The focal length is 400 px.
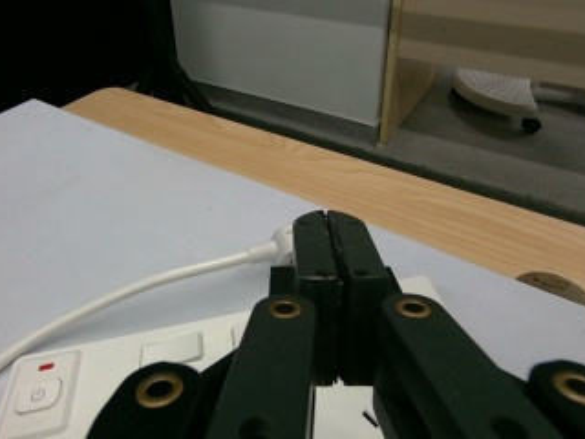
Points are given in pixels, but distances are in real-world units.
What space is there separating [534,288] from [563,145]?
4.795 feet

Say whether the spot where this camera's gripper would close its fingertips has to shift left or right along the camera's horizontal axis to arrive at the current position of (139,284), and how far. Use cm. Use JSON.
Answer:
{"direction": "left", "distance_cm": 9.2}

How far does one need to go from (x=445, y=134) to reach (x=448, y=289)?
1.42m

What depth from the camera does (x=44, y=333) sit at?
0.703 feet

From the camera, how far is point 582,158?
53.88 inches

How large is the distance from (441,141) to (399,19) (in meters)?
0.48

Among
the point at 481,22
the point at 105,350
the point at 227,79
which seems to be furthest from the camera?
the point at 227,79

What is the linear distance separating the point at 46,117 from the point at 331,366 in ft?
1.52

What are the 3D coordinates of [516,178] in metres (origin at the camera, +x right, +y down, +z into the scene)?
(0.738, -0.136, 1.304)

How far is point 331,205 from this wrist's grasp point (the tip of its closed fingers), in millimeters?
221

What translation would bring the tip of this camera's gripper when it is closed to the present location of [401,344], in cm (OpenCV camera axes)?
(0.9, 1.3, -5.0)

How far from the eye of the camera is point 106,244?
27.9 cm

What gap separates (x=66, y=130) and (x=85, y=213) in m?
0.14

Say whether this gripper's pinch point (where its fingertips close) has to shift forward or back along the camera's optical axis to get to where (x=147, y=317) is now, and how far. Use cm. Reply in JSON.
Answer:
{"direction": "forward", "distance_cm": 12.0}

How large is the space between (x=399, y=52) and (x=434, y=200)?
109.9cm

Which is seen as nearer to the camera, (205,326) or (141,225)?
(205,326)

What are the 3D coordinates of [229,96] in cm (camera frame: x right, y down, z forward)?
(-27.1, -53.1, 170.6)

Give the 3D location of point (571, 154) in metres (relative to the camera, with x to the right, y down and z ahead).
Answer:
(0.976, -0.228, 1.383)

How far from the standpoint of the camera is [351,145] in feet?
4.90

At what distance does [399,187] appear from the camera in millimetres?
344

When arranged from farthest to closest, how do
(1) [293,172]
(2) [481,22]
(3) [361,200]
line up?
(2) [481,22] → (1) [293,172] → (3) [361,200]

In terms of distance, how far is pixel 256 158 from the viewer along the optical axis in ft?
1.27

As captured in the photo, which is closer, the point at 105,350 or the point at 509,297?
the point at 105,350

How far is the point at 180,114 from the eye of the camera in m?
0.46

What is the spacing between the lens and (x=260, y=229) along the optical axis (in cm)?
28.3

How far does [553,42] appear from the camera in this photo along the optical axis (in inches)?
41.75

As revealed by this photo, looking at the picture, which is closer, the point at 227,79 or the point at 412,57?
the point at 412,57
